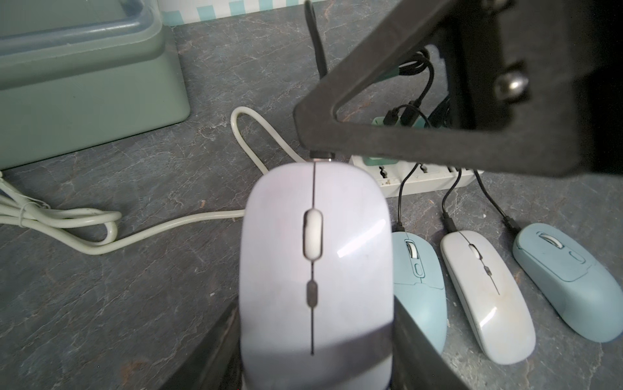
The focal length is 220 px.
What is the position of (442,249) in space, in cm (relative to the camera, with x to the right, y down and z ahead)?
(13.4, 5.9, 22.7)

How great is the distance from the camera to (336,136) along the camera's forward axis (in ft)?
0.238

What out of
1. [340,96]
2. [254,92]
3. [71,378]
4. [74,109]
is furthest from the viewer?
[254,92]

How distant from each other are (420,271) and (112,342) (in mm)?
267

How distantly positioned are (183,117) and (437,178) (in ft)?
1.011

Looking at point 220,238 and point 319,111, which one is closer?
point 319,111

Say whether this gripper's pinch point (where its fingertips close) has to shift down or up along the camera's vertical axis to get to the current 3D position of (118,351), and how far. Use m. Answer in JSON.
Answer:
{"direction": "down", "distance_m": 0.074}

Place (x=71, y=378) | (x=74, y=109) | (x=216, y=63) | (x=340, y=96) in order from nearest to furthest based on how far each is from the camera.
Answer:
(x=340, y=96) < (x=71, y=378) < (x=74, y=109) < (x=216, y=63)

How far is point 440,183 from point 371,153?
22.7 centimetres

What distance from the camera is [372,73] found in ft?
0.223

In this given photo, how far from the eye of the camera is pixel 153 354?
179 mm

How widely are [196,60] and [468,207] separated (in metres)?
0.432

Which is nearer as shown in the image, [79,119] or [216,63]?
[79,119]

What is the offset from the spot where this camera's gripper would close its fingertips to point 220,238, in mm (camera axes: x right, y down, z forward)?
(-97, -3, 129)

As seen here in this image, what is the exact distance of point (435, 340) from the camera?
0.175 metres

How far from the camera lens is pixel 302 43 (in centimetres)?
38.3

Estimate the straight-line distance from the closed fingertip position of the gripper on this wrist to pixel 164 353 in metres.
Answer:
0.169

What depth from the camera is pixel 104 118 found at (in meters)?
0.221

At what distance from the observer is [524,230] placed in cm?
23.7

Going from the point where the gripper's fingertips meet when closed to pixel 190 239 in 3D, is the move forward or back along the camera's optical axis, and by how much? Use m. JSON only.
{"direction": "forward", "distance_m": 0.126}

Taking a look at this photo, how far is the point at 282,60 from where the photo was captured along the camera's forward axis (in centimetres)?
35.7

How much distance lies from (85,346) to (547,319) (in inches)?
16.57

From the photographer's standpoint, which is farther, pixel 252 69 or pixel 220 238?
pixel 252 69

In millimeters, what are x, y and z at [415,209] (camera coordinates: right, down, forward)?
(120, 23, 259)

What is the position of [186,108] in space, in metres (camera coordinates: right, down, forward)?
(-0.154, -0.091, 0.262)

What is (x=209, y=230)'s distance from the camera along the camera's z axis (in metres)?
0.226

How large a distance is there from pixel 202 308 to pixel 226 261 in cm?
4.1
